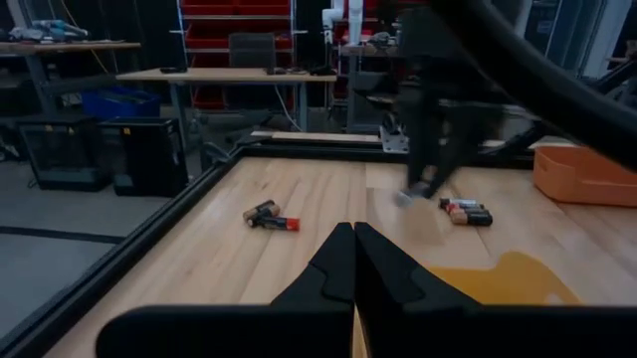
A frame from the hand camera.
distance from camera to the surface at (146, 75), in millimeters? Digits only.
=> 2806
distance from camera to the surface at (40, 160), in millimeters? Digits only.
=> 2415
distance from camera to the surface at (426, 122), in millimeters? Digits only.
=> 263
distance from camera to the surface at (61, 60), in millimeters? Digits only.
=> 3388
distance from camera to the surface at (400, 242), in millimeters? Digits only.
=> 388
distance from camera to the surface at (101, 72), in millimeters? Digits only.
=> 3561
